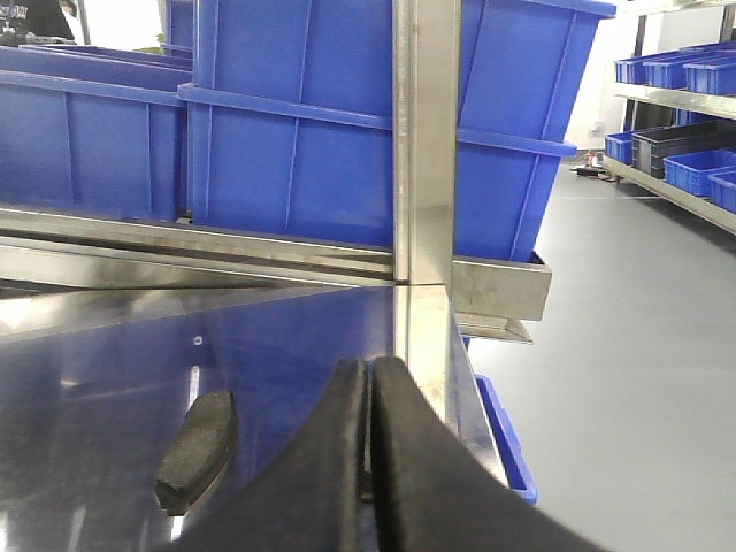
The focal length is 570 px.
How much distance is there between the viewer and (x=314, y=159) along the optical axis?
686mm

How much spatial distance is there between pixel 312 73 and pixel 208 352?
34.4cm

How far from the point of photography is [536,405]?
6.394 ft

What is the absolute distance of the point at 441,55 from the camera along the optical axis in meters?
0.56

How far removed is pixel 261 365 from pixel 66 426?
0.468ft

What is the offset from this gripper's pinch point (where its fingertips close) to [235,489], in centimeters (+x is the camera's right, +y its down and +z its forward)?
(-7.6, 10.3, 21.0)

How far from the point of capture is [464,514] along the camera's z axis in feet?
0.22

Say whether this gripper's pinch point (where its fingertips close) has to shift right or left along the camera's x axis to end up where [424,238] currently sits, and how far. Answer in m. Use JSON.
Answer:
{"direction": "right", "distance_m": 0.063}

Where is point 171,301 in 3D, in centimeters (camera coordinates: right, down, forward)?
(-20.3, 4.4, 59.2)

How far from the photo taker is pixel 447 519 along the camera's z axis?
0.07 meters

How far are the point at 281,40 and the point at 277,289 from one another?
0.912 feet

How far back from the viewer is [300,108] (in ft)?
2.15

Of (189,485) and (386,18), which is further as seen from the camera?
(386,18)

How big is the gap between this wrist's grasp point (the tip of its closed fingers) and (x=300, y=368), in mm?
349

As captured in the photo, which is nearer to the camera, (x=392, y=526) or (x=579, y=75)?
(x=392, y=526)

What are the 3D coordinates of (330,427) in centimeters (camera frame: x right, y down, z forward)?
(-0.6, 2.6, 8.9)

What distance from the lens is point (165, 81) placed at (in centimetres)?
95.5

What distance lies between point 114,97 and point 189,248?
0.652 feet

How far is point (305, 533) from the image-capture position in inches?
2.45

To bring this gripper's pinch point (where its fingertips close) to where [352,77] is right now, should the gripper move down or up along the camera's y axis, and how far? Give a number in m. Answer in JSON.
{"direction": "up", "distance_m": 0.239}

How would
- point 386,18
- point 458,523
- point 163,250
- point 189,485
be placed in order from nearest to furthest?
point 458,523
point 189,485
point 386,18
point 163,250

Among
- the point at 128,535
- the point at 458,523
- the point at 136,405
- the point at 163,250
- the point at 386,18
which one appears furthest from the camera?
the point at 163,250

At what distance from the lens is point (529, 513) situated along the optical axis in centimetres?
6.8

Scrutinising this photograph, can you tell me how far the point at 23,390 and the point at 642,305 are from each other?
2.70m

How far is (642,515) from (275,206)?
4.500 feet

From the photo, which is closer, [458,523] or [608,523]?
[458,523]

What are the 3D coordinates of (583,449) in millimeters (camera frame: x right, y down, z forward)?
(656, 578, 1747)
